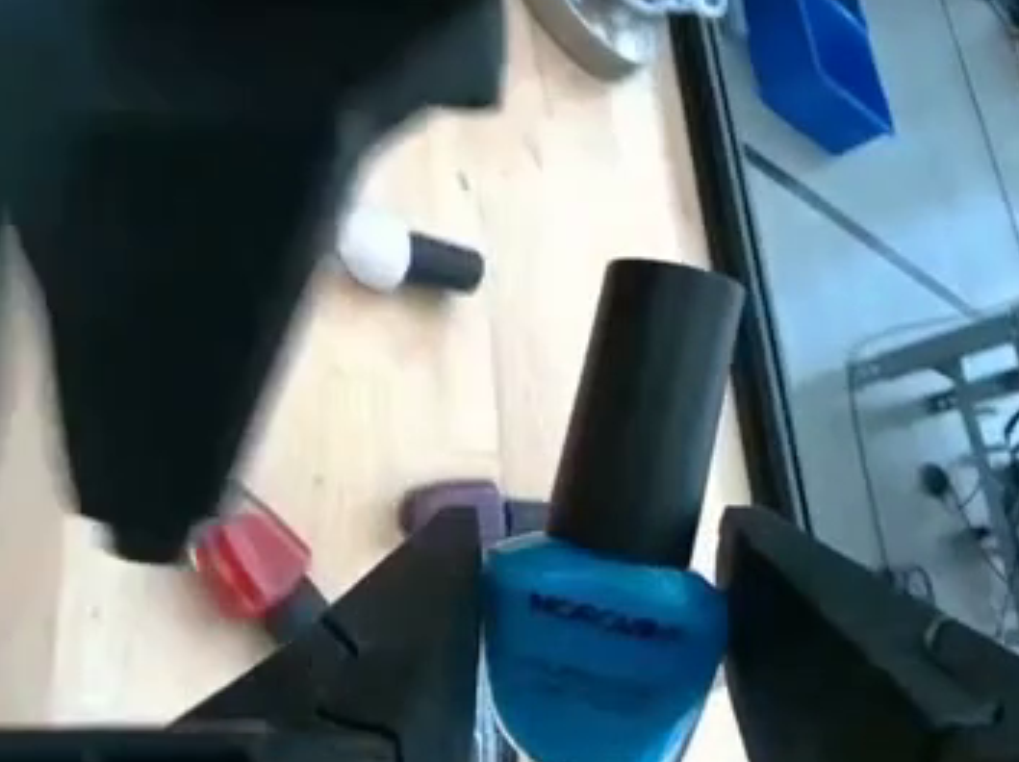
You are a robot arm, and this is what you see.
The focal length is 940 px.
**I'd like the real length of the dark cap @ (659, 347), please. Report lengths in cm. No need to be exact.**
3 centimeters

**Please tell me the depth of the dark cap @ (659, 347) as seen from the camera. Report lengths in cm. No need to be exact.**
9 centimeters

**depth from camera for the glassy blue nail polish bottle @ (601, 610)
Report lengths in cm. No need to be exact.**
9 centimeters

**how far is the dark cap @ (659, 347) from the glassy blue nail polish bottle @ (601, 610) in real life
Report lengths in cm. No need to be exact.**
3 centimeters

